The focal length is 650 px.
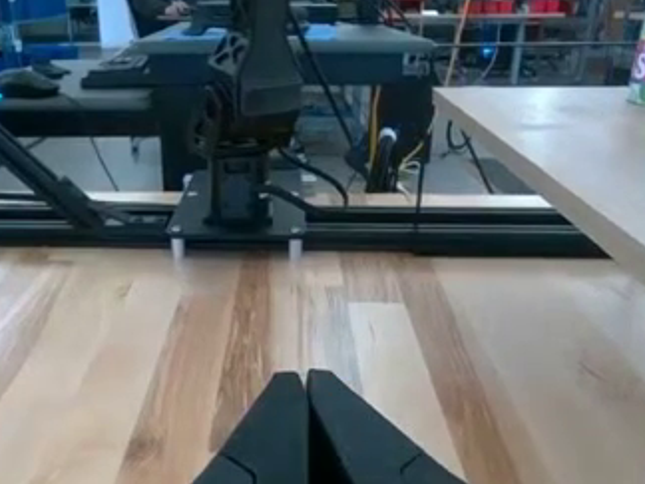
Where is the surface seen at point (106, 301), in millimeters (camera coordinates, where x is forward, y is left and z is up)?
(486, 169, -46)

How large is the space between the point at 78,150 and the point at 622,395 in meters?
0.835

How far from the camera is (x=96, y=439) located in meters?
0.334

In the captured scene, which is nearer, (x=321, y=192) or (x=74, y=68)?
(x=321, y=192)

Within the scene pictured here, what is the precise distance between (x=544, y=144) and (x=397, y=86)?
2.246 feet

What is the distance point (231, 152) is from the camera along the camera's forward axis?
572 mm

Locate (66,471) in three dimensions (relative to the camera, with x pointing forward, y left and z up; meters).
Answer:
(0.308, 0.130, -0.117)

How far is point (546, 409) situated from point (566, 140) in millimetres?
149

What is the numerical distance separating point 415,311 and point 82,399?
247mm

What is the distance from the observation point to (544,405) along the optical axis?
1.267ft

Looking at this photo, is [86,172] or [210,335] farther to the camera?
[86,172]

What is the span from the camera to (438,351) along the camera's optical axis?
0.439 metres

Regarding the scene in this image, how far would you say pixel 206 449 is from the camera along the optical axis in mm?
331

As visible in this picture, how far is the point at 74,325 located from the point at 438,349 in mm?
257

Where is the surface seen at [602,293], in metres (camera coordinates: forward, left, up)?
(0.532, -0.213, -0.042)

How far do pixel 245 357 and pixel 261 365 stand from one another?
0.045 feet

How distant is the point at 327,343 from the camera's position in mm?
441

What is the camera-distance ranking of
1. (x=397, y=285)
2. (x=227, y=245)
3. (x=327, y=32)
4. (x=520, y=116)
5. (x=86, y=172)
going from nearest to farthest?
(x=520, y=116)
(x=397, y=285)
(x=227, y=245)
(x=86, y=172)
(x=327, y=32)

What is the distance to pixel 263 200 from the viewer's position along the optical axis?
60.2 centimetres

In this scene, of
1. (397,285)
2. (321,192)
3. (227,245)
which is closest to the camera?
(397,285)

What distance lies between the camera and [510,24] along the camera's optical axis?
3856 millimetres

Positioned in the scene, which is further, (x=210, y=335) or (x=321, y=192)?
(x=321, y=192)

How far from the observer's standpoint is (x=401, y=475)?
7.0 cm
